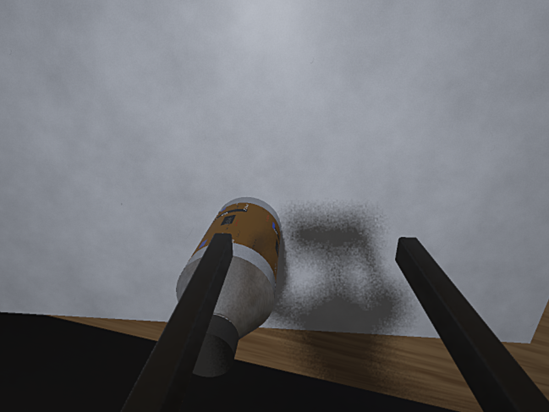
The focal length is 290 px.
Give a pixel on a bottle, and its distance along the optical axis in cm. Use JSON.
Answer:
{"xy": [242, 280], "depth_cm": 17.8}

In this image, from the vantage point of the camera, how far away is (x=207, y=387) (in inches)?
50.14

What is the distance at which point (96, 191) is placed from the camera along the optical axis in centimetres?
28.8

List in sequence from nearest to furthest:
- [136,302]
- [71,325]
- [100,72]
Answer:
[100,72]
[136,302]
[71,325]

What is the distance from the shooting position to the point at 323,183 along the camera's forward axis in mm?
270

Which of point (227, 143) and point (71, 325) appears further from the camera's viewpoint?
point (71, 325)

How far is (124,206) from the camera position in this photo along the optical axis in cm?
29.2

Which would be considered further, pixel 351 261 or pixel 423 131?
pixel 351 261

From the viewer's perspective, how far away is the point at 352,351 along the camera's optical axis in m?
0.345

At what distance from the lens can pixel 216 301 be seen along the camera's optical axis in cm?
10.0

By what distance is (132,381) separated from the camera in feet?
4.228

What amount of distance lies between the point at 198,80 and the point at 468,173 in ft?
0.814

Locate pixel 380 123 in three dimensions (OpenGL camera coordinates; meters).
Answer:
(0.091, 0.070, -0.247)

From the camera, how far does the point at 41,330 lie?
1.212 metres

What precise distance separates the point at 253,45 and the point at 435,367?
0.395 metres

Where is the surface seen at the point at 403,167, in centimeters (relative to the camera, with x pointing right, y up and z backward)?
(11.6, 3.5, -25.9)

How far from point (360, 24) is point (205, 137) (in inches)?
6.10

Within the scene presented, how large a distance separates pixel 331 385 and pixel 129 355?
0.836m
